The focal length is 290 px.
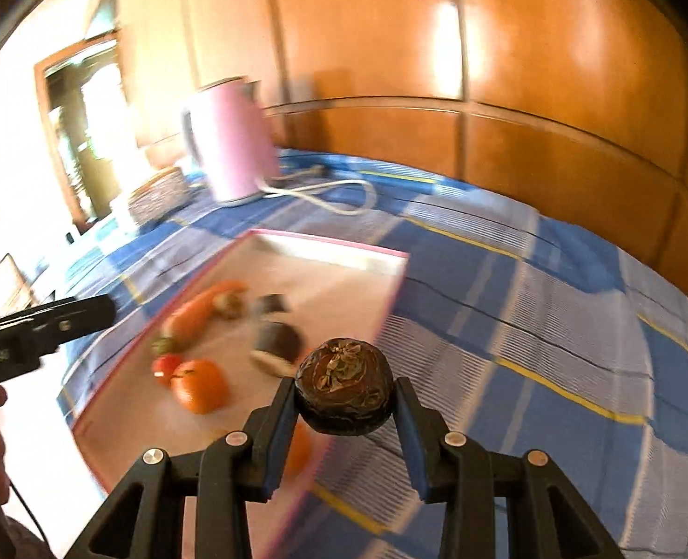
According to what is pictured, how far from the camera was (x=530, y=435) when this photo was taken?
146 millimetres

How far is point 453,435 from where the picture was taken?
0.073m

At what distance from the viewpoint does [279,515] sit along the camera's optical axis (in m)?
0.121

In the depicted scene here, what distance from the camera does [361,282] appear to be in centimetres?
28.0

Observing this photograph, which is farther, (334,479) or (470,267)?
(470,267)

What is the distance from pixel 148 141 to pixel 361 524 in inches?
61.87

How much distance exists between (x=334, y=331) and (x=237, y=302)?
0.093 metres

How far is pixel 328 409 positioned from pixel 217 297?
0.190 metres

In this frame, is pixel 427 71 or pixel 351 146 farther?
pixel 351 146

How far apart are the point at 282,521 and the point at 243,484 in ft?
0.249

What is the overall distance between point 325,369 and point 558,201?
45.2 centimetres

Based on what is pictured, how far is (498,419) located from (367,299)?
0.154 metres

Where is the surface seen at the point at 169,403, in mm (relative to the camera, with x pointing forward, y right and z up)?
(183, -141, -95)

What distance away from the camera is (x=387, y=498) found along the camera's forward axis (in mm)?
128

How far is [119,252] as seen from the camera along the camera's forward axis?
0.447 metres

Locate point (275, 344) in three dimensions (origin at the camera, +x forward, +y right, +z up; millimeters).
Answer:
(187, -47, -43)

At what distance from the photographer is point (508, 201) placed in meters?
0.375

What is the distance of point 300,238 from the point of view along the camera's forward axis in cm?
31.1

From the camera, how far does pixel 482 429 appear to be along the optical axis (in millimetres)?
157

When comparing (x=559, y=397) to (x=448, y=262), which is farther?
(x=448, y=262)

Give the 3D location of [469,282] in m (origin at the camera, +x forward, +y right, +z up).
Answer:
(0.276, 0.129, -0.002)

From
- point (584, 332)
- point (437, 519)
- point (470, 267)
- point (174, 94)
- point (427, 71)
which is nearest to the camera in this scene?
point (437, 519)

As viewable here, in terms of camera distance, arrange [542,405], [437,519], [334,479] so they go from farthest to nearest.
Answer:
[542,405] → [334,479] → [437,519]
